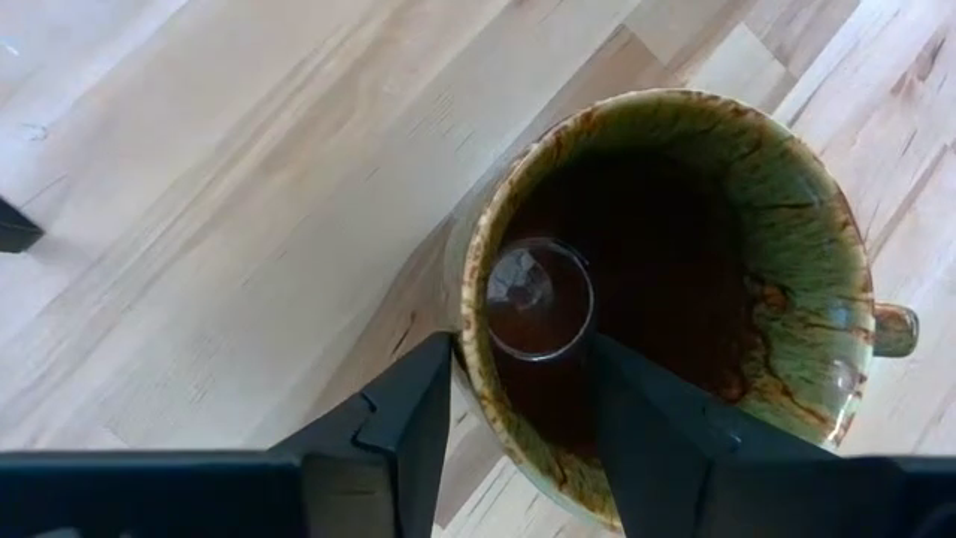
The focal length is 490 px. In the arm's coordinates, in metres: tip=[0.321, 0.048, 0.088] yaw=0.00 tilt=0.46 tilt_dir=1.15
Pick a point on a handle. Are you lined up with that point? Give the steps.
Handle: at (898, 322)
Going straight down, the gripper lands at: (458, 334)
Gap right in the image ~ 0.107 m
Gap up in the image ~ 0.006 m
Image right, in the arm's axes = (cos(yaw), sin(yaw)) = (cos(0.00), sin(0.00)) = (1.000, 0.000)
Image up, in the arm's axes = (-sin(yaw), cos(yaw)) = (0.000, 1.000)
Move = gap right * image right + gap up * image up = 0.107 * (1.000, 0.000) + 0.006 * (0.000, 1.000) = (0.107, 0.006) m
Target = tip + move = (0.321, 0.048) + (0.107, 0.006) = (0.428, 0.054) m
Length of the move = sqrt(0.107**2 + 0.006**2) = 0.107 m
Lined up (within 0.02 m)? 0.107 >= 0.02, so no
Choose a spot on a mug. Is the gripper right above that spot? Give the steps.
Mug: at (825, 328)
Going straight down, the gripper lands at: (458, 334)
Gap right in the image ~ 0.078 m
Gap up in the image ~ 0.005 m
Image right, in the arm's axes = (cos(yaw), sin(yaw)) = (cos(0.00), sin(0.00)) = (1.000, 0.000)
Image up, in the arm's axes = (-sin(yaw), cos(yaw)) = (0.000, 1.000)
Move = gap right * image right + gap up * image up = 0.078 * (1.000, 0.000) + 0.005 * (0.000, 1.000) = (0.078, 0.005) m
Target = tip + move = (0.321, 0.048) + (0.078, 0.005) = (0.399, 0.053) m
Length of the move = sqrt(0.078**2 + 0.005**2) = 0.078 m
Lined up (within 0.02 m)? 0.078 >= 0.02, so no
